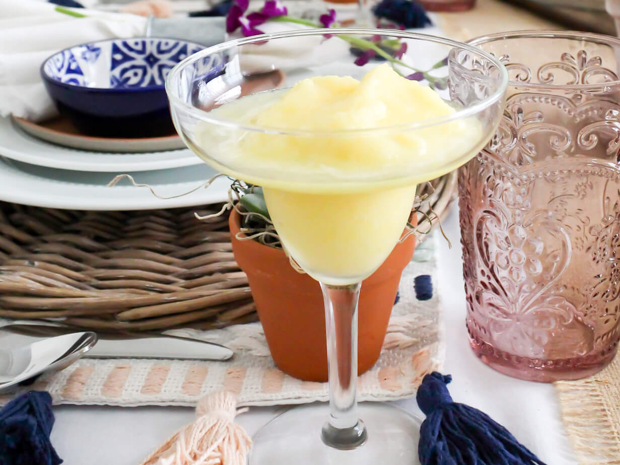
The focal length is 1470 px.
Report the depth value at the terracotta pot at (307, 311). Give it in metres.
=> 0.63
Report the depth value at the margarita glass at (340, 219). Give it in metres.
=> 0.58
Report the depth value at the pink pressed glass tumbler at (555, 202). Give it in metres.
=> 0.64
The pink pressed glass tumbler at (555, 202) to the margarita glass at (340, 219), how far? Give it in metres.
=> 0.11
